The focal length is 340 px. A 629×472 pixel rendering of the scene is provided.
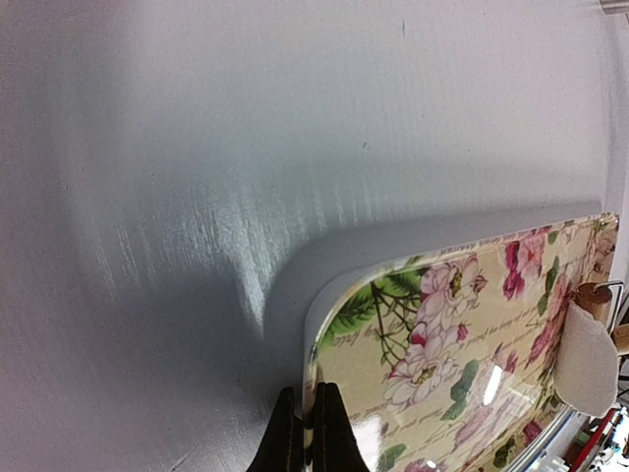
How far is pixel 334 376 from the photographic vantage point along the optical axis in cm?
10.2

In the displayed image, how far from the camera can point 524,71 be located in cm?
11.9

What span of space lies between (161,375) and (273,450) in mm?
36

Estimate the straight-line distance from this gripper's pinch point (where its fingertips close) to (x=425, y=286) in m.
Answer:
0.06

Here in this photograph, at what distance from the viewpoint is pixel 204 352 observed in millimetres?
82

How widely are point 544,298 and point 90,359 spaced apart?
225mm

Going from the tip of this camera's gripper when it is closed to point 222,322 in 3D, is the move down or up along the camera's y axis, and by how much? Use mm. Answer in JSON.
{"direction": "up", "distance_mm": 28}

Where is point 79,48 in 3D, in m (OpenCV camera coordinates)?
(-0.050, -0.040, 0.054)

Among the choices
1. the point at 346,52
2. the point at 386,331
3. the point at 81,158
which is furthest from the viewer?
the point at 386,331

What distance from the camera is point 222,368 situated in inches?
3.34

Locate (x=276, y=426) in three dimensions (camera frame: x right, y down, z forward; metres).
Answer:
(-0.007, 0.047, 0.070)

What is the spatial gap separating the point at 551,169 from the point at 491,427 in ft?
0.56

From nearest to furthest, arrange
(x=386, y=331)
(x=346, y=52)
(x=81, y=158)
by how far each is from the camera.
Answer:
(x=81, y=158) → (x=346, y=52) → (x=386, y=331)

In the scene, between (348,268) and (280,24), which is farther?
(348,268)

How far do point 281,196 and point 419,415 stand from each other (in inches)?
4.72

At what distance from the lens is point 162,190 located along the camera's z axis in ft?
0.23

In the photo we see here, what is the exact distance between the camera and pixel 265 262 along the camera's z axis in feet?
0.28

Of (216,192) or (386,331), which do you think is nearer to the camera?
(216,192)

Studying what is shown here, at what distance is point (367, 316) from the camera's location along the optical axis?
102 millimetres

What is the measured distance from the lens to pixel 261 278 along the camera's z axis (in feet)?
0.28

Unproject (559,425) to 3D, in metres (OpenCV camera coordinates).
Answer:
(0.317, 0.244, 0.285)

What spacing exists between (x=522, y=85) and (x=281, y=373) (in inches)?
6.02

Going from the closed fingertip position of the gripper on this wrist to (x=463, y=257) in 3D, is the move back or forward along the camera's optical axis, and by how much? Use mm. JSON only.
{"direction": "forward", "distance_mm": 26}

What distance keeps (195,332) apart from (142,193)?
0.04m

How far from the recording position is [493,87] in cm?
11.1

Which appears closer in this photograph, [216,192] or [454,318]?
[216,192]

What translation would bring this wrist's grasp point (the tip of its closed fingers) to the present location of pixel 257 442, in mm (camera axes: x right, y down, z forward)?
(-17, 19, 2)
